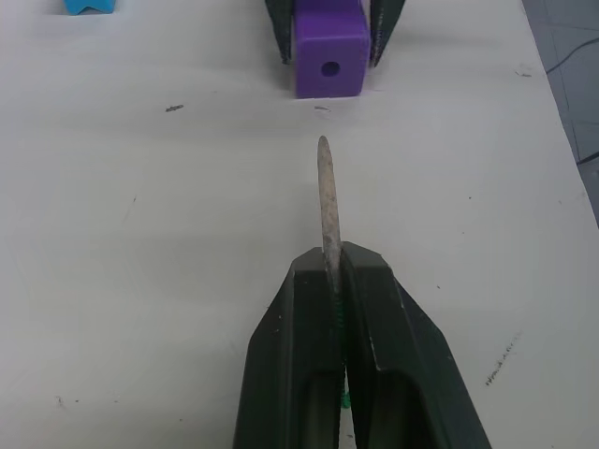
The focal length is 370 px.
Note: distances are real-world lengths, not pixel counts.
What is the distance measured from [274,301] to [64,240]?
9.0 centimetres

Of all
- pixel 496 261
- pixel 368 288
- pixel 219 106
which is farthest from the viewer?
pixel 219 106

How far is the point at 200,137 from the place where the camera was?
0.146m

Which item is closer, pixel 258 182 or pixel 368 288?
pixel 368 288

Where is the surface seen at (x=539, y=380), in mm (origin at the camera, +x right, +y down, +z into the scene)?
(69, 45, 104)

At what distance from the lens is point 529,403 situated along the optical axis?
10.1cm

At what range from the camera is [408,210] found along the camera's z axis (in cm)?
12.9

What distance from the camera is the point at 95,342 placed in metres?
0.109

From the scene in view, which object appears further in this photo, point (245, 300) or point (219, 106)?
point (219, 106)

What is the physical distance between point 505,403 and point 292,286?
75 millimetres

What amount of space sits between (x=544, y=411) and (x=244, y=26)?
194 millimetres

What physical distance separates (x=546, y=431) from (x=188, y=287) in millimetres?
109

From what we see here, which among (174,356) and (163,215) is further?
(163,215)

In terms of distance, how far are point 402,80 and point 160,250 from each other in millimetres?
123

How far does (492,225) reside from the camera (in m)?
0.127

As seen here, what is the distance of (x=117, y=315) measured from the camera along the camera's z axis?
0.112 metres

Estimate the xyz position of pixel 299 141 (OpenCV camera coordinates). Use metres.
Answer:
(0.000, -0.032, 0.144)

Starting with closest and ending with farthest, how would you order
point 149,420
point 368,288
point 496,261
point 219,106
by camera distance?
point 368,288
point 149,420
point 496,261
point 219,106

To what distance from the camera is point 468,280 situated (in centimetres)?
11.8

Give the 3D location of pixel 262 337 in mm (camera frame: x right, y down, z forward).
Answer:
(-7, 21, 68)

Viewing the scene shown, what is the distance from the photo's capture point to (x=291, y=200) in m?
0.131

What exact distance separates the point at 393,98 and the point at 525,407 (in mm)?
120

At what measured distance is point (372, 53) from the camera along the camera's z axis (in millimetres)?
147
